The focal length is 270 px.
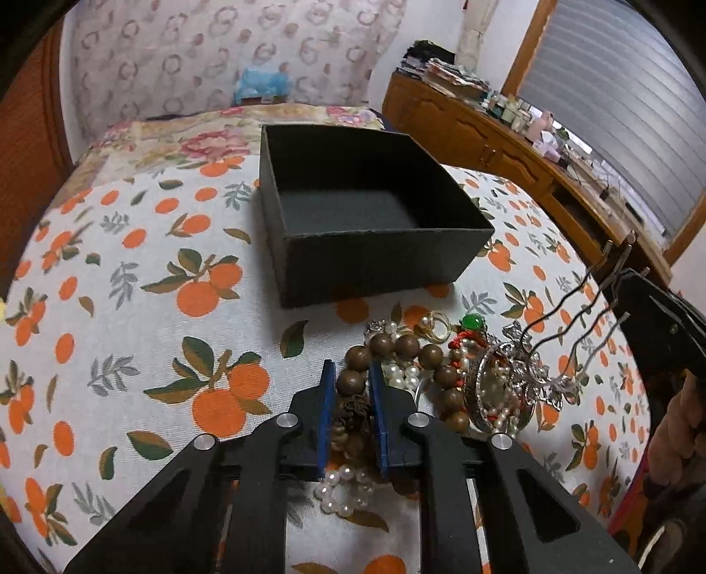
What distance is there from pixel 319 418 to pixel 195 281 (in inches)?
4.55

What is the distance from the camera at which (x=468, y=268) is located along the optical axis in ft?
0.686

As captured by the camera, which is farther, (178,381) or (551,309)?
(551,309)

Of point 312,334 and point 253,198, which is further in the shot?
point 253,198

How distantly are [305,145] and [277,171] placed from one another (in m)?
0.030

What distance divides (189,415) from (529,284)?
285mm

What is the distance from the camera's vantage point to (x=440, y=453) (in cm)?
6.3

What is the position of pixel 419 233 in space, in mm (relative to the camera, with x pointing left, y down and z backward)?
(-32, -33, -127)

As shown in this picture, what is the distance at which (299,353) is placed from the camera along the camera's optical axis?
13.8 centimetres

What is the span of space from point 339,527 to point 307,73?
2.143m

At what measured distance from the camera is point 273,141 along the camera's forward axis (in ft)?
0.557

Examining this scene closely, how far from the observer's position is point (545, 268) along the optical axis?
9.90 inches

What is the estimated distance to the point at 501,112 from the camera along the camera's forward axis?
4.082 ft

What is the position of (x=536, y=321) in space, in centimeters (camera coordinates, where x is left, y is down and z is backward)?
(-16.0, 1.8, -19.8)

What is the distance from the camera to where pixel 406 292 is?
178 mm

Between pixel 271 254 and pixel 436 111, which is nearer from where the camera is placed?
pixel 271 254

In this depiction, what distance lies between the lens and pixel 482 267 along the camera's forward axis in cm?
21.5

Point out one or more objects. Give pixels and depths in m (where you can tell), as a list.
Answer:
- silver hair comb (536, 376)
- wooden bead bracelet (399, 353)
- black box (371, 261): 0.135 m
